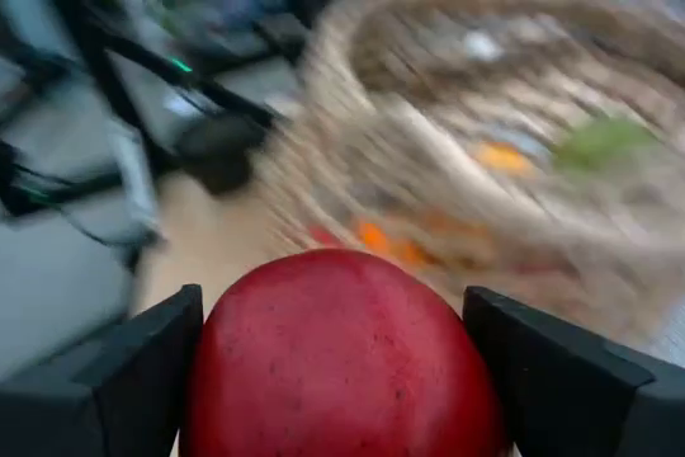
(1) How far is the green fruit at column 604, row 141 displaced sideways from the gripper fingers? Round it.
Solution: 22 centimetres right
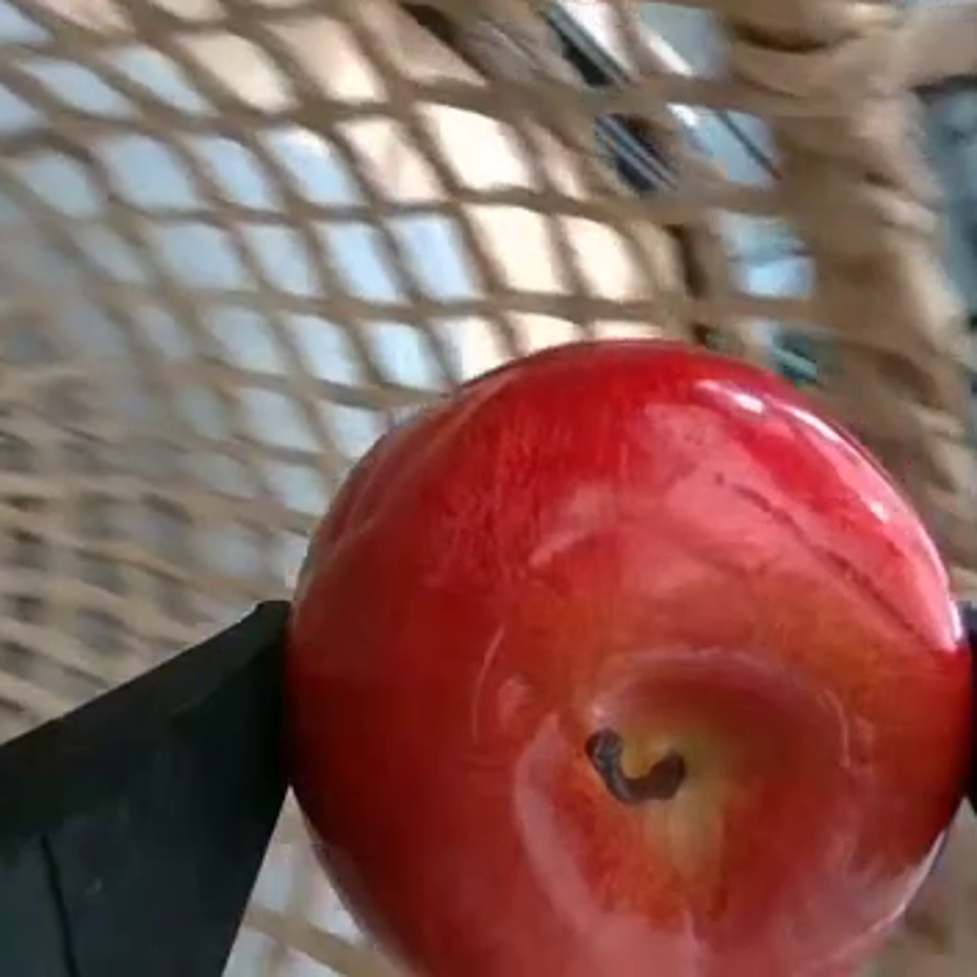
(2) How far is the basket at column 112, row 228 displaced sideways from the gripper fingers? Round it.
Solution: 13 centimetres left
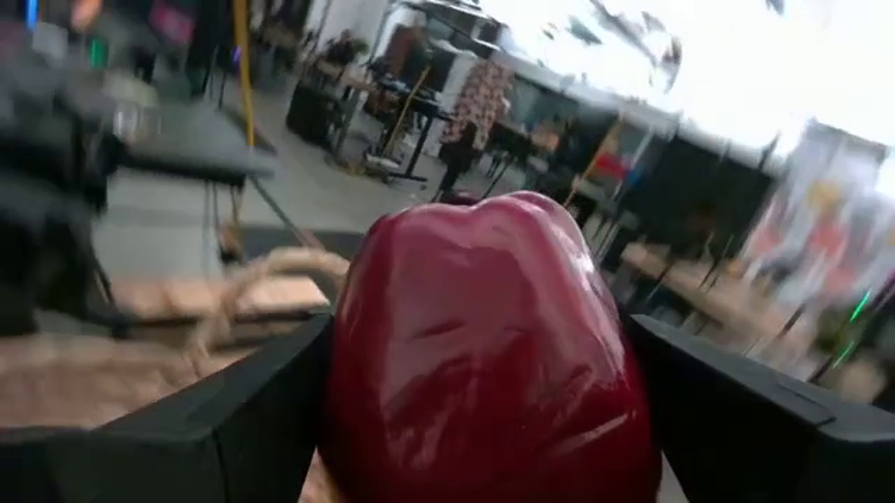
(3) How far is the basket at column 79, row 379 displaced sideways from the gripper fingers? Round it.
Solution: 26 centimetres left
